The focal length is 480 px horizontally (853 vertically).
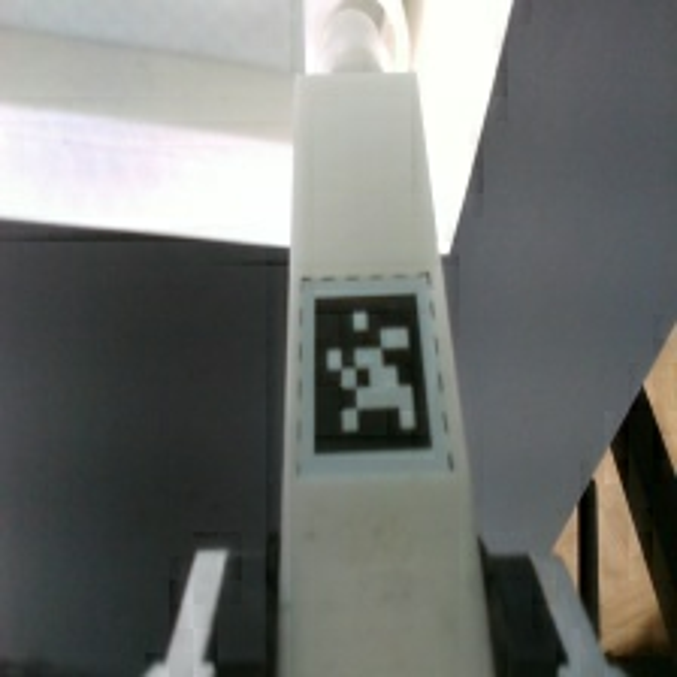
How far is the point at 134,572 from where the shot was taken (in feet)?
1.097

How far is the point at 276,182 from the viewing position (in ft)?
0.558

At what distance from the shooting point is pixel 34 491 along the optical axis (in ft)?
0.932

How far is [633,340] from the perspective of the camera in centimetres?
27.2

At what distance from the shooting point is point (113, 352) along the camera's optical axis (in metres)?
0.241

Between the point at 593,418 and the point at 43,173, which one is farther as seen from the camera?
the point at 593,418

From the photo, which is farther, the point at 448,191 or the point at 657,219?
the point at 657,219

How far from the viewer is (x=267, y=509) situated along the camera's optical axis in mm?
315

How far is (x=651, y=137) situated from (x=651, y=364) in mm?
103

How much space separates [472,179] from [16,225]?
0.198 metres

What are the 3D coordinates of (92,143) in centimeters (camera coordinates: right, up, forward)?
(-8.2, 3.5, 15.7)

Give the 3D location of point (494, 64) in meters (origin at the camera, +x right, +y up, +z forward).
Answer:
(0.050, 0.050, 0.158)

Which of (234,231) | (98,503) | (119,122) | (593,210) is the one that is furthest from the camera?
(98,503)

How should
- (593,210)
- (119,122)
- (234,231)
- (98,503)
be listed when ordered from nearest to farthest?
1. (119,122)
2. (234,231)
3. (593,210)
4. (98,503)

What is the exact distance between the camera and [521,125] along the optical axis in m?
0.204

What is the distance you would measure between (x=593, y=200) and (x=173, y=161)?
7.33 inches

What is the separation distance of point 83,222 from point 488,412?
22.1 cm

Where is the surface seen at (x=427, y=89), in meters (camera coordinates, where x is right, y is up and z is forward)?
(0.028, 0.046, 0.160)

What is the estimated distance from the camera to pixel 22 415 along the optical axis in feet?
0.836

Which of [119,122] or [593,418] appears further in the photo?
[593,418]

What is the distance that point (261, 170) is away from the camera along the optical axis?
168 mm

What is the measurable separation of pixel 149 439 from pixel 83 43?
14.1cm

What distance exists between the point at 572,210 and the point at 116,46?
0.652ft
